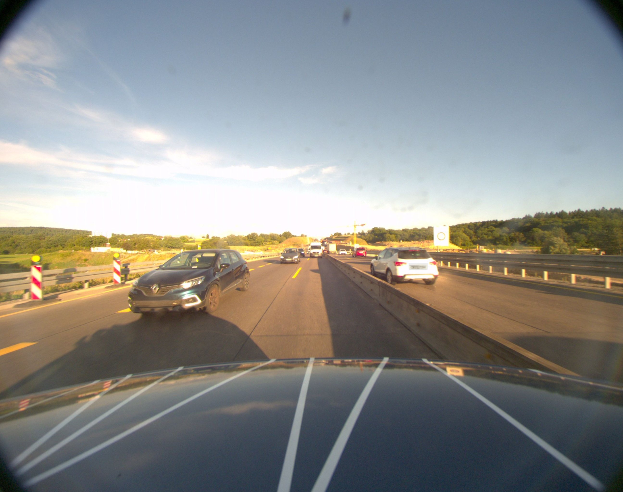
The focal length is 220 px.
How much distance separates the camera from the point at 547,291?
788cm

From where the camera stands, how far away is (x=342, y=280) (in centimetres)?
1157

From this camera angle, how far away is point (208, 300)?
512 centimetres

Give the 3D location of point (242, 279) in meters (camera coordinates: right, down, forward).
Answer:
(-2.41, 1.08, 7.53)

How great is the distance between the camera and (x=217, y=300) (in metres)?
5.63

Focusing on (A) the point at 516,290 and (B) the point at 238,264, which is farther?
(A) the point at 516,290

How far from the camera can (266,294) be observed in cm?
780

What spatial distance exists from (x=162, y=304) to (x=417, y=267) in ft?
21.9

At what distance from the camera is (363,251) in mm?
33018

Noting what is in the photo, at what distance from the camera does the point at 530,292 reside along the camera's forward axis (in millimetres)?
7902

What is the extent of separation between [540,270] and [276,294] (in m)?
11.3

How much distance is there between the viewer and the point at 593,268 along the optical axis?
7.68m

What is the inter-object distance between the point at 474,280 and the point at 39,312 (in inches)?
647

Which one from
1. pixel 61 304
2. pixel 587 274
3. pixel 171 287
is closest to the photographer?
pixel 171 287

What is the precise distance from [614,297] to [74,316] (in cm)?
1602

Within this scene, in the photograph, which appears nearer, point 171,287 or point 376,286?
point 171,287

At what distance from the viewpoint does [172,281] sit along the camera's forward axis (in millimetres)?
4964

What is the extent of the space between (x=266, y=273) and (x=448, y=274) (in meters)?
10.6

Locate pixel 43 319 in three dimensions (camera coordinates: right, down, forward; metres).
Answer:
(-6.86, 1.80, 5.58)

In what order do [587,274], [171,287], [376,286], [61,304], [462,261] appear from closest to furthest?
[171,287] → [376,286] → [61,304] → [587,274] → [462,261]

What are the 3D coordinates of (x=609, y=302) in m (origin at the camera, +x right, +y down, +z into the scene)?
(8.57, 1.55, 6.33)

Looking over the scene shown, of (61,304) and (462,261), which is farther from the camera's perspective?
(462,261)

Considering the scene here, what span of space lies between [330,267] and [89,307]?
48.6ft
